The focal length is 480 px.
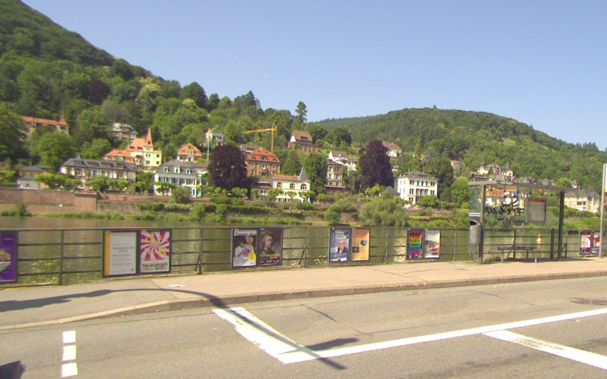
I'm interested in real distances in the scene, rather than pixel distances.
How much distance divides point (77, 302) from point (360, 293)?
464 cm

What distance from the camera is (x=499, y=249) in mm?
14967

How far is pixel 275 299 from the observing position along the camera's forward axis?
8340 mm

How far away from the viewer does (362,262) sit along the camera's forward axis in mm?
13161

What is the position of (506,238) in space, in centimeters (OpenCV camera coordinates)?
(708, 163, 1602)

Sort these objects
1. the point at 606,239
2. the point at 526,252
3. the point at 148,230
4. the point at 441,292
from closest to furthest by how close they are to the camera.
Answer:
1. the point at 441,292
2. the point at 148,230
3. the point at 526,252
4. the point at 606,239

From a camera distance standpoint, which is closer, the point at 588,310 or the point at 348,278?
the point at 588,310

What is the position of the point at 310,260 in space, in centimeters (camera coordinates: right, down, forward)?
(21, 183, 1290)

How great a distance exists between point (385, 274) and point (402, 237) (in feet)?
12.6

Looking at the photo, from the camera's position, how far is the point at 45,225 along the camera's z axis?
972 cm

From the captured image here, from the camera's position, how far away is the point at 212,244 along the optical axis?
449 inches

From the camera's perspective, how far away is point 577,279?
35.4 ft

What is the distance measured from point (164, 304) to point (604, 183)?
16.5 m

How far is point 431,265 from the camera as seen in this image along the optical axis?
40.0 feet

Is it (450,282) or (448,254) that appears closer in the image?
(450,282)

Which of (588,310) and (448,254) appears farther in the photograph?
(448,254)

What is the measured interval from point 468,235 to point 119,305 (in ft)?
32.7

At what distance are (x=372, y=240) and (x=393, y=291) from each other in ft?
15.3

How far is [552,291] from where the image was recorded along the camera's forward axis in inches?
362

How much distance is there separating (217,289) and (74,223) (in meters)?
3.37

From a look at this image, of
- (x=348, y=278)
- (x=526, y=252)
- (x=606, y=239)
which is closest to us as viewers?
(x=348, y=278)

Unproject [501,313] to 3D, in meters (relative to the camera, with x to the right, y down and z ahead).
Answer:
(3.12, 1.88, 7.17)

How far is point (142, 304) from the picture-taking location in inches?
303
